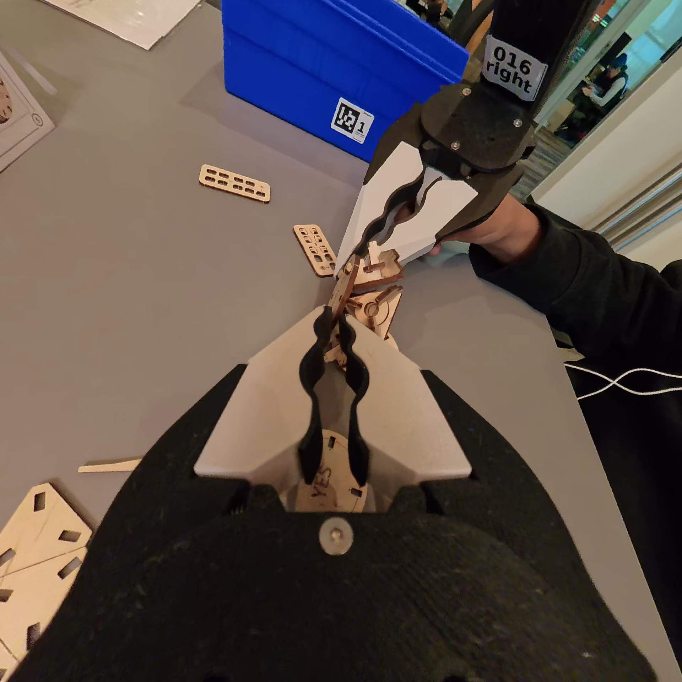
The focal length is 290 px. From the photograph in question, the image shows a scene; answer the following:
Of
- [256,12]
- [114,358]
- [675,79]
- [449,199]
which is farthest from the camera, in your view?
[675,79]

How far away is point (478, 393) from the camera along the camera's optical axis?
0.231m

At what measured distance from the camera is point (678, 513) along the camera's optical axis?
0.218m

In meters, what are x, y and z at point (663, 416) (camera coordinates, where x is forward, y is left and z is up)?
(0.254, -0.286, -0.067)

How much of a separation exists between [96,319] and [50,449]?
0.209ft

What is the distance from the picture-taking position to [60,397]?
127 mm

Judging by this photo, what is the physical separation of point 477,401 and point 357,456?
0.122m

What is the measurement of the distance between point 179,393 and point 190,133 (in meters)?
0.235

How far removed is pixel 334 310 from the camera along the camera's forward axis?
0.484ft

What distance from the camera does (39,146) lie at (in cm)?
18.4

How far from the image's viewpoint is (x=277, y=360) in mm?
98

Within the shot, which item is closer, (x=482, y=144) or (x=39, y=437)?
(x=39, y=437)

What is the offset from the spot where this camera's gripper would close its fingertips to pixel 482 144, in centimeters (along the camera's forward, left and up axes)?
(3.1, -9.1, 11.1)

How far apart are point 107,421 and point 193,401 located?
0.035 meters

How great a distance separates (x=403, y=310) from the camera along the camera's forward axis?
0.244m

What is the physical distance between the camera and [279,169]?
273 mm

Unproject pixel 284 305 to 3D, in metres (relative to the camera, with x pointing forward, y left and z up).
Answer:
(0.199, 0.039, 0.025)

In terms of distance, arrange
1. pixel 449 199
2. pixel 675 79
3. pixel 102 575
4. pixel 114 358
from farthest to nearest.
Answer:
pixel 675 79
pixel 449 199
pixel 114 358
pixel 102 575

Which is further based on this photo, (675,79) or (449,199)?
(675,79)

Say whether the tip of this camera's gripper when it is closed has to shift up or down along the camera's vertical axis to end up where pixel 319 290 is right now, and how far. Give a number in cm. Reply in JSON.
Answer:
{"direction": "up", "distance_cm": 2.4}

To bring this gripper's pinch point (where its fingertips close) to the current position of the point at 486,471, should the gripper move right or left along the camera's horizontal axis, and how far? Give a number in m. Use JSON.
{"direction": "right", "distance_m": 0.033}

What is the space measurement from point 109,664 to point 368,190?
21.1 centimetres

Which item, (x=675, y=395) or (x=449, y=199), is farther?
(x=675, y=395)

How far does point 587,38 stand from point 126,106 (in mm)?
5087

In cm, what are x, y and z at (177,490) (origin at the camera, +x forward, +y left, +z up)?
(6.1, 3.5, -3.2)

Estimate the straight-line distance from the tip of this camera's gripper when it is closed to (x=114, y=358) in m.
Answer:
0.116

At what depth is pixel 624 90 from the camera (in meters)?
3.486
